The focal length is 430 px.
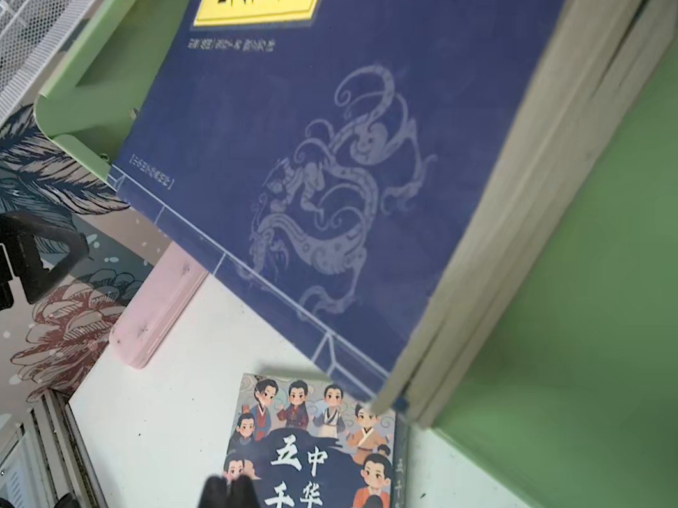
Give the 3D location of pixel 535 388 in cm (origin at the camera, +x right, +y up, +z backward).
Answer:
(4.7, -3.2, -12.5)

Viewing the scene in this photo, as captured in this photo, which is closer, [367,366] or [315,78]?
[367,366]

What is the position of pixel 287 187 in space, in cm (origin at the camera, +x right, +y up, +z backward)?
(-1.7, 1.9, -13.3)

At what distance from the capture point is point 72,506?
50.0cm

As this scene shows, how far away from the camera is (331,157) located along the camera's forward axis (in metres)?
0.126

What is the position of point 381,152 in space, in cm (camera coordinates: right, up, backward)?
(0.9, 2.4, -11.6)

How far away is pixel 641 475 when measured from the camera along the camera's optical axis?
111mm

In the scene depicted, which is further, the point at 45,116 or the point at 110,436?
the point at 110,436

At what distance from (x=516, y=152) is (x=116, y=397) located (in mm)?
628

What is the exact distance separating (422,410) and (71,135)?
0.631 feet

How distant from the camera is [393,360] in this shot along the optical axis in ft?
0.330

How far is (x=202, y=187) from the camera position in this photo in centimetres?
15.9

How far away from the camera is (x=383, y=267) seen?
0.354 ft

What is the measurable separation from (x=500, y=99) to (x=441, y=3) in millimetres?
32

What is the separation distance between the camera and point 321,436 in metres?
0.405

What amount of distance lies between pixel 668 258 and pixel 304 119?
0.098 metres

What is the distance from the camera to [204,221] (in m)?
0.152

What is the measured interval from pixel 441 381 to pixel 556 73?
0.231 ft

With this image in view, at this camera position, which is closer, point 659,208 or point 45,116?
point 659,208

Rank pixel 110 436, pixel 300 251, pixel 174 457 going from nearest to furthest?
pixel 300 251 → pixel 174 457 → pixel 110 436

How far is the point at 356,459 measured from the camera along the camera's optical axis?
38.4cm

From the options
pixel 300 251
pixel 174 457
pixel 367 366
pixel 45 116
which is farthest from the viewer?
pixel 174 457
